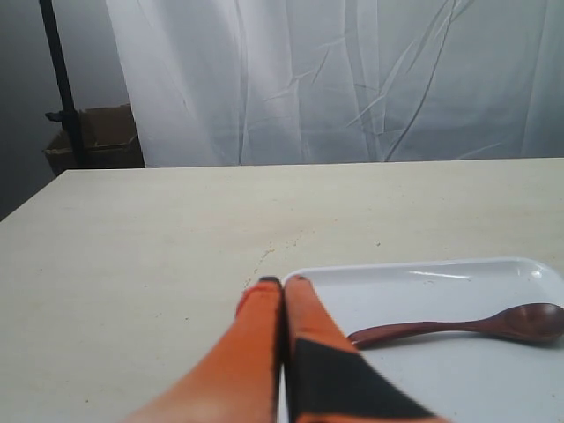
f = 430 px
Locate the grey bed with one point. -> grey bed not found
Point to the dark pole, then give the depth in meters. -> column 62, row 84, 0.810 metres
